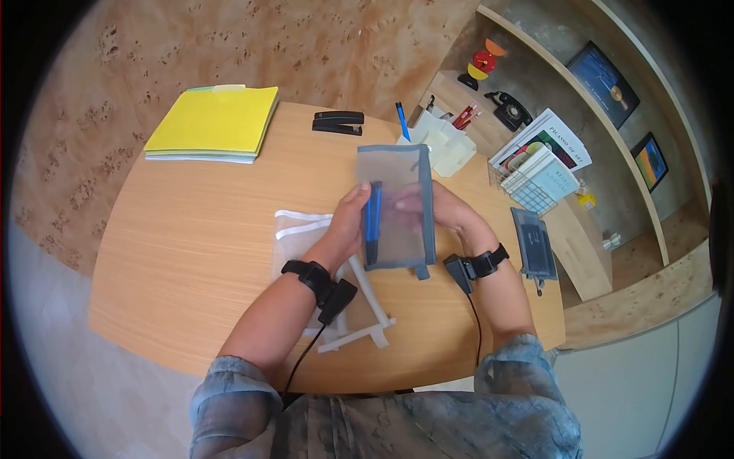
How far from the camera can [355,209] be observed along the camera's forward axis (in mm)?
351

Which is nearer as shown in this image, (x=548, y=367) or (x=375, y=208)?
(x=548, y=367)

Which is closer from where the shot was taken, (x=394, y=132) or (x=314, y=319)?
(x=314, y=319)

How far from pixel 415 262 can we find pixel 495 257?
0.435 ft

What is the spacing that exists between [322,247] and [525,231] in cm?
57.5

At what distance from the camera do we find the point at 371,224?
0.390 m

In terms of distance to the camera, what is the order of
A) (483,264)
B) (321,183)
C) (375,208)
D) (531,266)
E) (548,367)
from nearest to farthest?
(548,367), (483,264), (375,208), (321,183), (531,266)

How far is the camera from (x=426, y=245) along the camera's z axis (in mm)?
367

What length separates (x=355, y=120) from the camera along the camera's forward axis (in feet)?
1.613

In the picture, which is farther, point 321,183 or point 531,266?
point 531,266

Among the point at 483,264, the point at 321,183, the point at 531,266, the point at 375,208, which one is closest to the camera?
the point at 483,264

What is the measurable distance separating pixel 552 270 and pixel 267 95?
2.983 ft

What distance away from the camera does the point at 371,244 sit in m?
0.394

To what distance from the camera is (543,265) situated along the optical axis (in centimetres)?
54.0

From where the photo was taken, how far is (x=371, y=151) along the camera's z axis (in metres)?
0.373

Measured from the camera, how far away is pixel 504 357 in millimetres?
264

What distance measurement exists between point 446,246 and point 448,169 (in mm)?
217

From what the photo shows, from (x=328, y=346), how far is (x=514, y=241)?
1.786 ft

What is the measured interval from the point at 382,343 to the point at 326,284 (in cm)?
12.3

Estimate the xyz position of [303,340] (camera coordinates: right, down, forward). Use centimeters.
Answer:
(-9.7, 15.2, 31.7)

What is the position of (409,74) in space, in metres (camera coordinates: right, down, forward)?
(0.208, -0.847, 0.990)

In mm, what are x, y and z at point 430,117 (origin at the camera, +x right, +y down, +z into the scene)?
(138, -271, 469)

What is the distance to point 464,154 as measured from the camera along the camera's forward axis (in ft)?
1.746
